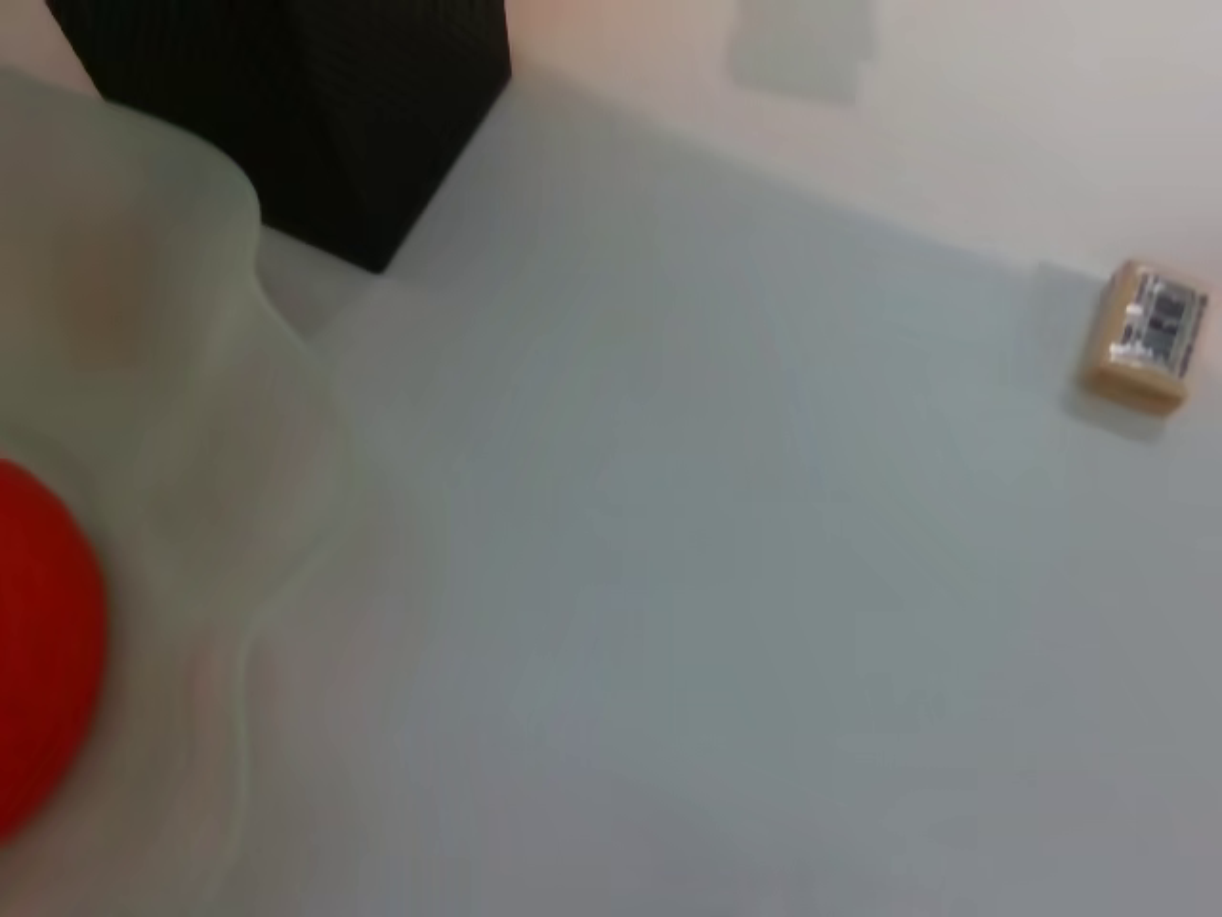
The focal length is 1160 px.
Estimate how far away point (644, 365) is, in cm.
28.7
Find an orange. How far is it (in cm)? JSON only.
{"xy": [39, 648], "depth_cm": 23.5}
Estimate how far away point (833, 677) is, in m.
0.256
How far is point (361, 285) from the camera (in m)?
0.297
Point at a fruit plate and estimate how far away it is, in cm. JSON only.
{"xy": [170, 384], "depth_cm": 27.3}
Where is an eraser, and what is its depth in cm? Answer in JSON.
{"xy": [1148, 335], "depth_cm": 27.8}
